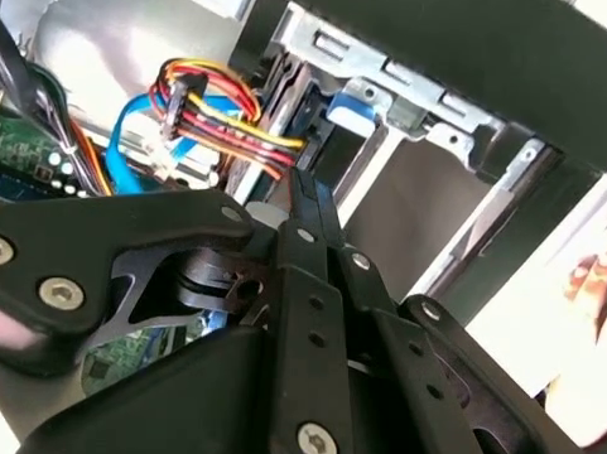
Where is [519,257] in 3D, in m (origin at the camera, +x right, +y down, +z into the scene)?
(0.080, 0.011, 0.191)

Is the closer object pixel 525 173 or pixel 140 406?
pixel 140 406

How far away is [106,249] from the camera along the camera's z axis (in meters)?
0.08

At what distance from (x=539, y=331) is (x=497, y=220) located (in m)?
0.31

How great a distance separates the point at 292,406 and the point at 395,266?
0.680ft

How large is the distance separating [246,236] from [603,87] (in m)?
0.12

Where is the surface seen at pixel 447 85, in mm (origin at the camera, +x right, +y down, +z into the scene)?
(44, -44, 157)

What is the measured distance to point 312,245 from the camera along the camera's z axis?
12.7cm

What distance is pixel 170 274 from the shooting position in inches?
4.38

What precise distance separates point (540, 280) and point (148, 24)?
1.164ft

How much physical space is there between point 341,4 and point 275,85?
0.10 meters

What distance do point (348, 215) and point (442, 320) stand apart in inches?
3.23

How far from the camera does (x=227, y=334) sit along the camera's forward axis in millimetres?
87

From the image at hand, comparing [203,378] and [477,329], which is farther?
[477,329]

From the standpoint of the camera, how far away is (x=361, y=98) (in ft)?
0.57

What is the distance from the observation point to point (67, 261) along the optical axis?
0.08 meters

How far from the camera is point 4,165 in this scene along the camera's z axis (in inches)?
12.57

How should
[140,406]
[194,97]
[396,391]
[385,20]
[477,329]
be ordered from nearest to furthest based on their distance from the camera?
[140,406] → [396,391] → [385,20] → [194,97] → [477,329]

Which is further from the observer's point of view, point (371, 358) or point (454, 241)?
point (454, 241)

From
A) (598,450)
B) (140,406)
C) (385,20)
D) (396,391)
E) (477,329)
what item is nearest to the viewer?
(140,406)

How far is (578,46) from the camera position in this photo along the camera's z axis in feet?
0.51

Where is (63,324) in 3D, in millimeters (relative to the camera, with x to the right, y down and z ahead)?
(-33, 14, 66)

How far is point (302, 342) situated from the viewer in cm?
8.3
